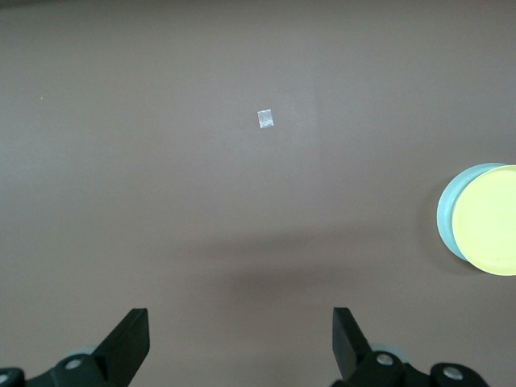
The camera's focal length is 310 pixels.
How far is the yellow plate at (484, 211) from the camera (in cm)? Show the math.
Real span ≈ 15.6 cm
Opposite edges: (484, 173), (484, 270)
Span in the image = 270 − 173 = 97 px
Distance from the camera = focal length × real span / span in the image = 310 × 15.6 / 97 = 49.9 cm
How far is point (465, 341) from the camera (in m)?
0.572
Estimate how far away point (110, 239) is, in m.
0.602
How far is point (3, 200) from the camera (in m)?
0.607
